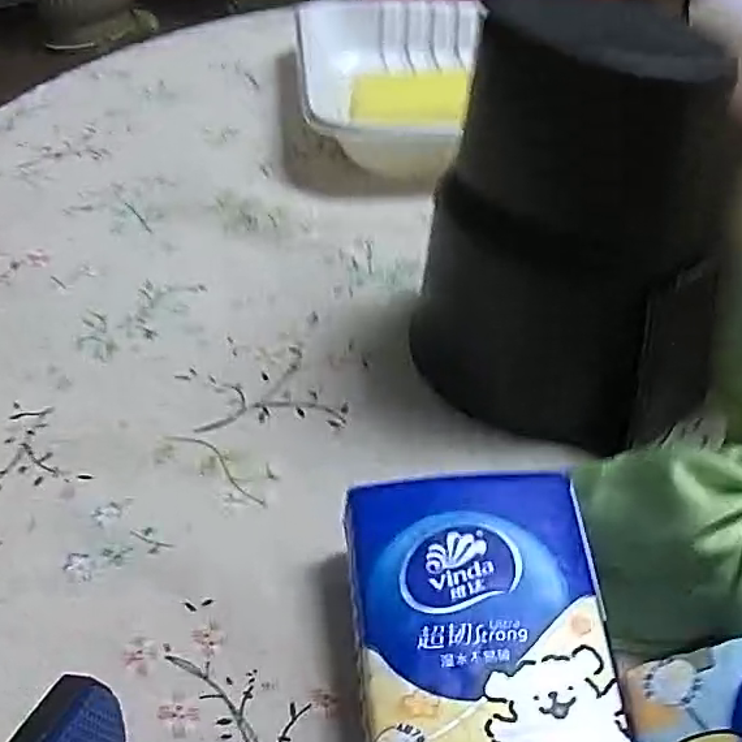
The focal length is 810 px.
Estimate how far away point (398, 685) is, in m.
0.152
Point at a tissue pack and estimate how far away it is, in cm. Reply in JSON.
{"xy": [488, 669], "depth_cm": 15.4}
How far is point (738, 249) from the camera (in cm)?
22.3
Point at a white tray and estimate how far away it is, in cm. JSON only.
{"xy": [343, 34], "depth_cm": 42.0}
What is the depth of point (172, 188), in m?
0.312
